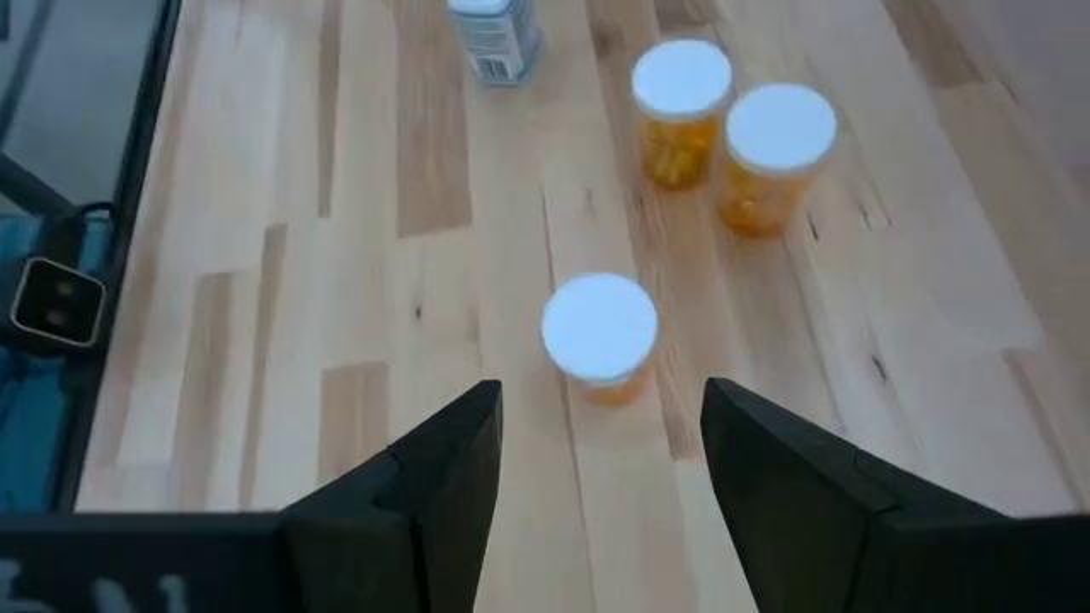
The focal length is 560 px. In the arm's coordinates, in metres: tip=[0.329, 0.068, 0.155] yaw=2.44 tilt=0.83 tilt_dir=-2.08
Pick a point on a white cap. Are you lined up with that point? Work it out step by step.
White cap: at (683, 74)
Spot straight below the gripper: (648, 504)
Offset right in the image ≈ 0.034 m
Offset up in the image ≈ 0.180 m
Image right, in the arm's axes = (cos(yaw), sin(yaw)) = (cos(2.44), sin(2.44)) = (-0.764, 0.645)
Image up, in the arm's axes = (-sin(yaw), cos(yaw)) = (-0.645, -0.764)
Move = offset right * image right + offset up * image up = 0.034 * (-0.764, 0.645) + 0.180 * (-0.645, -0.764) = (-0.142, -0.116) m
Goal = tip + move = (0.329, 0.068) + (-0.142, -0.116) = (0.187, -0.048) m
Length of the move = sqrt((-0.142)^2 + (-0.116)^2) = 0.183 m
Lined up (within 0.02 m)? 0.183 >= 0.02, so no
